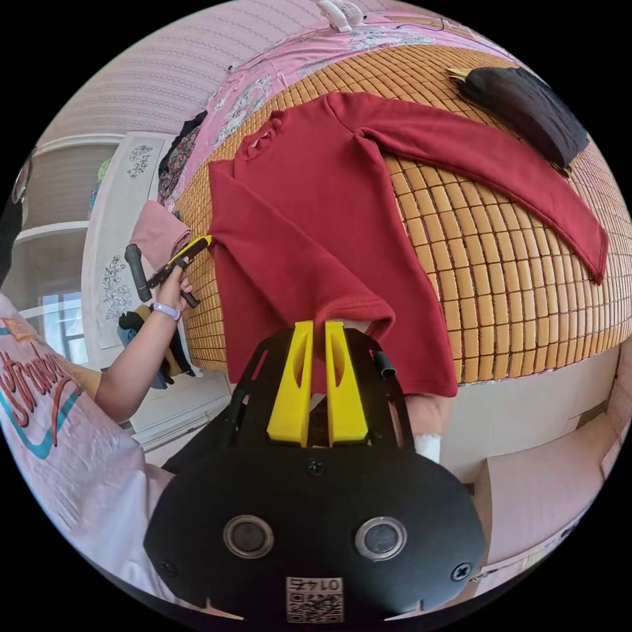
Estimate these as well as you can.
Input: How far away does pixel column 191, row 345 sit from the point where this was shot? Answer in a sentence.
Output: The z-distance from the camera to pixel column 191, row 345 is 65.1 cm.
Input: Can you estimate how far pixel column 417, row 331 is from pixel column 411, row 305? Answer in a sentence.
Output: Measured point to point, pixel column 411, row 305 and pixel column 417, row 331 are 3.6 cm apart.
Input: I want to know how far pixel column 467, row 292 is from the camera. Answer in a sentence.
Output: The distance between the lens and pixel column 467, row 292 is 19.4 cm.
